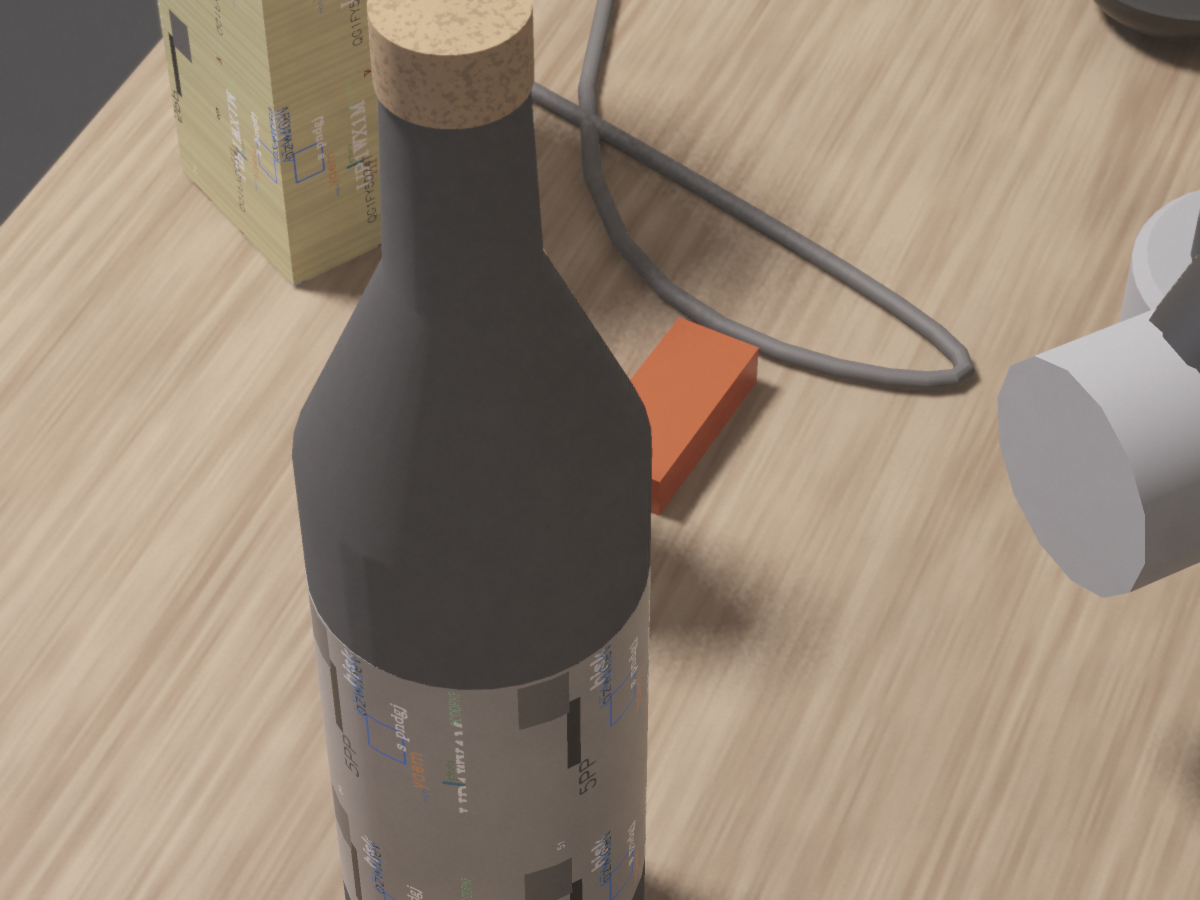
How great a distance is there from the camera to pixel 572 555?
22.04 inches

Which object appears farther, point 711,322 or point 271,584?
point 711,322

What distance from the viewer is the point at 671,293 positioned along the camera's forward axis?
0.874 metres

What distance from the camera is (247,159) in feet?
2.845

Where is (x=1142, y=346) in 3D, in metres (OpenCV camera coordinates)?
(0.131, -0.025, 0.668)

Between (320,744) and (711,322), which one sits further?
(711,322)

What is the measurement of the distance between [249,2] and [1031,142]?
11.01 inches

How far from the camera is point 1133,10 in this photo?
946 millimetres

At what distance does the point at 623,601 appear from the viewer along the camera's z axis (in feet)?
1.926

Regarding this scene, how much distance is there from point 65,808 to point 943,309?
12.58 inches

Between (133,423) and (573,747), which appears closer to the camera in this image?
(573,747)

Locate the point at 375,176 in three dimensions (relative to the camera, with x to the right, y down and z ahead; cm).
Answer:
(-7.1, -8.7, 87.6)

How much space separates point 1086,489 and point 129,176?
0.385 metres

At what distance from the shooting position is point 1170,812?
2.436 ft

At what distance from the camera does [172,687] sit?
772mm

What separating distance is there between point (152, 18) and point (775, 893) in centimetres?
152.6

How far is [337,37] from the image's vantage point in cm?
82.8

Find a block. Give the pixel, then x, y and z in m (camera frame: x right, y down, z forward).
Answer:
(690, 398), at (0.027, -0.015, 0.829)
